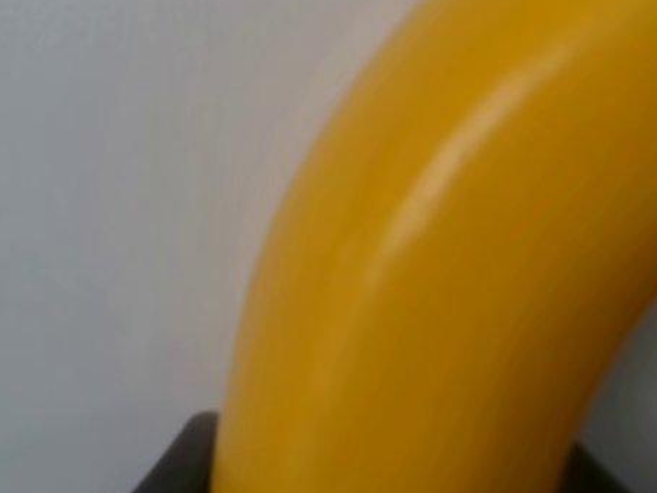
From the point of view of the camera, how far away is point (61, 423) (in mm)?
117

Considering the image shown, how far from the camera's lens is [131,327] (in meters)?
0.112

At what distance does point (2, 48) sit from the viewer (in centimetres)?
10.2

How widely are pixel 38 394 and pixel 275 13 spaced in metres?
0.058

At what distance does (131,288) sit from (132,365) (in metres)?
0.011

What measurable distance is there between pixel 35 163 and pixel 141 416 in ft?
0.118

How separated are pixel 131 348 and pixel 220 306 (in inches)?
0.50

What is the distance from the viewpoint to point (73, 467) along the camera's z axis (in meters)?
0.120

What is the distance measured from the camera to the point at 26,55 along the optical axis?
102 mm

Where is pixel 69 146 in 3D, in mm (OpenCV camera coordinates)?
(-31, -12, 104)

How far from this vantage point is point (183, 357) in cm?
11.4

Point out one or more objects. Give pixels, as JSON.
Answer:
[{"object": "banana", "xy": [441, 282]}]

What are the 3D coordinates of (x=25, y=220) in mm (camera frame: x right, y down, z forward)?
(-37, -3, 108)

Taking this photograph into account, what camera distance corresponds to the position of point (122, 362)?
114mm

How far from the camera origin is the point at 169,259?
109 millimetres
